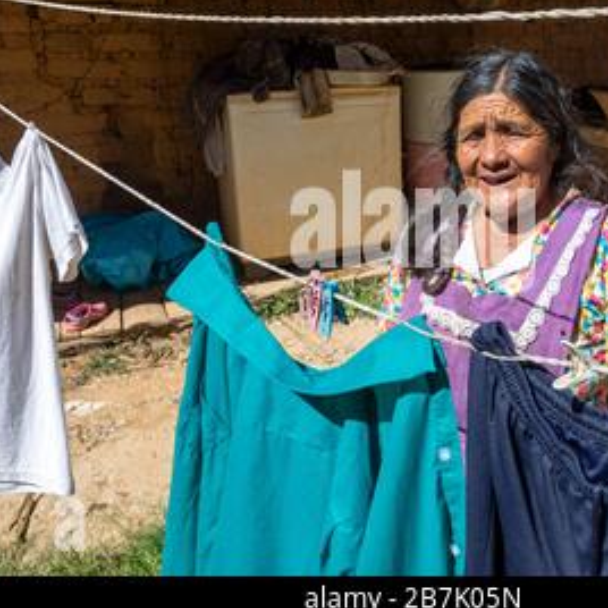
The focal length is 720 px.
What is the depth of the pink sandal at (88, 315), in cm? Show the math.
Endpoints: (60, 327), (109, 305)
Physical size: about 33.4 cm
Size in the image = sqrt((109 - 60)^2 + (327 - 305)^2) = 54 px
Depth = focal length * physical size / size in the image = 720 * 33.4 / 54 = 445.3 cm
